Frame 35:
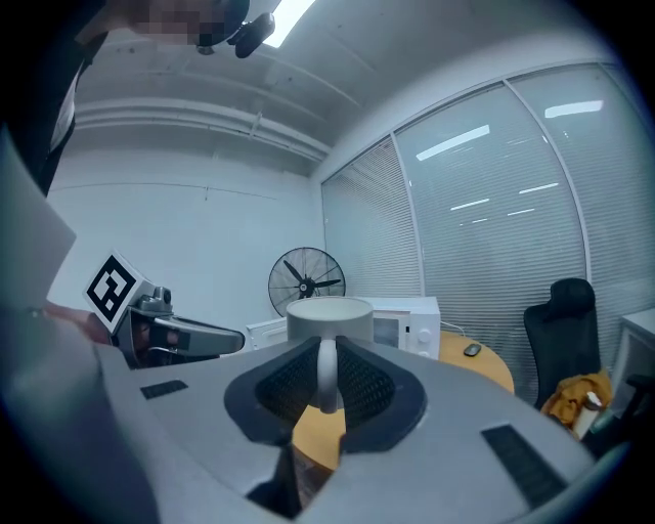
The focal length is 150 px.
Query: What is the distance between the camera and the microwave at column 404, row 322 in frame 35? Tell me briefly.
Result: Estimated at 0.49 metres.
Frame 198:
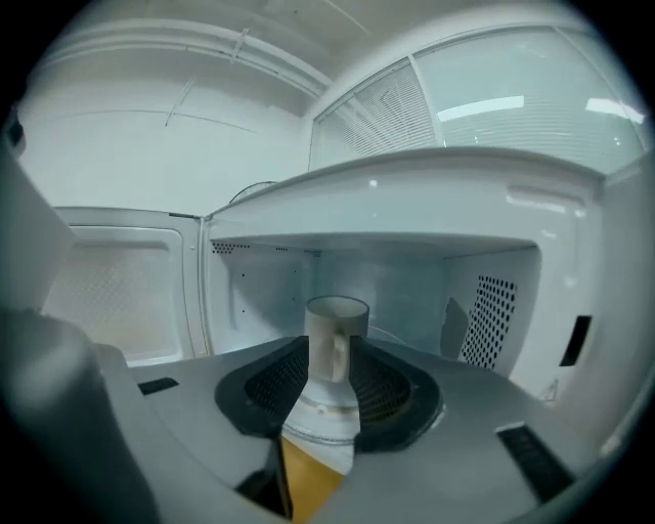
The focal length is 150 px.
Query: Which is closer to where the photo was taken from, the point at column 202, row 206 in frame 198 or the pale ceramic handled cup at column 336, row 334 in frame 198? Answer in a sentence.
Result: The pale ceramic handled cup at column 336, row 334 in frame 198 is the nearer one.
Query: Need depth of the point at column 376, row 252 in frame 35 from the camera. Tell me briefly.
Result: Depth: 1.33 metres.
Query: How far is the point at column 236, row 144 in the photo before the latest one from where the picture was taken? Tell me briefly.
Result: Looks like 1.57 metres.
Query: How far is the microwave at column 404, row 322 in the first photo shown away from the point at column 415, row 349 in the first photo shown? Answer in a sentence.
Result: My estimate is 0.10 metres.
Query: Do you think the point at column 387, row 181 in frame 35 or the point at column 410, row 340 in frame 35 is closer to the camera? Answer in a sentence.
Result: The point at column 410, row 340 in frame 35 is in front.
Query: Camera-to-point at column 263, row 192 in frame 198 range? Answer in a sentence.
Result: It's 0.10 metres away.
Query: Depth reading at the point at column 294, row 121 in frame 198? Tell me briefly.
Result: Around 1.40 metres.
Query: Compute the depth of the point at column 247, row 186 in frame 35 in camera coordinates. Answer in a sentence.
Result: The camera is 1.63 metres from the point at column 247, row 186 in frame 35.
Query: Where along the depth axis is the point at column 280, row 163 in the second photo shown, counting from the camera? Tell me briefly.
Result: Approximately 1.36 metres.
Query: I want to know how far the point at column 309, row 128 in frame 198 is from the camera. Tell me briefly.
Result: 1.31 metres.
